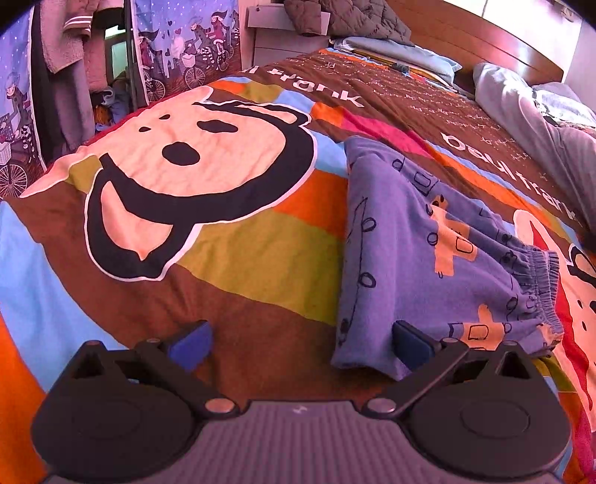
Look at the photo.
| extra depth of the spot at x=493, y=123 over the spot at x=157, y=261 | 57 cm. |
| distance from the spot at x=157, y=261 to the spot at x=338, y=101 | 44 cm. |
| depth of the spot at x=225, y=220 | 19 cm. |
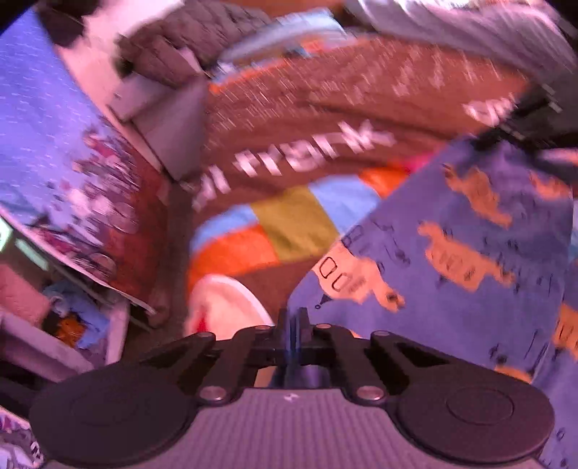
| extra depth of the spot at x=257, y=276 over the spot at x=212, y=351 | 14 cm. |
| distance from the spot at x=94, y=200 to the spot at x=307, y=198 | 62 cm. |
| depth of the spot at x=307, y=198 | 28 cm. |
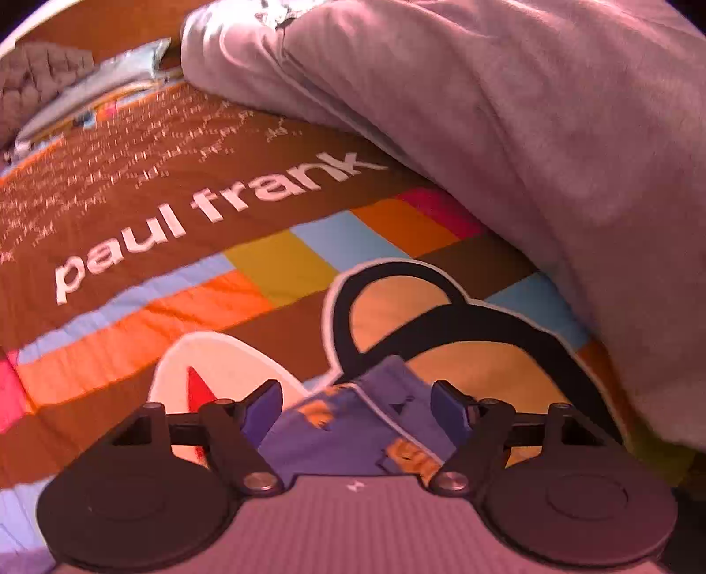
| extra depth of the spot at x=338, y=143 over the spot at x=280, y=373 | 17 cm. |
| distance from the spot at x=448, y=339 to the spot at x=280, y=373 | 12 cm. |
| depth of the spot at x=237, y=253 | 27 cm. |
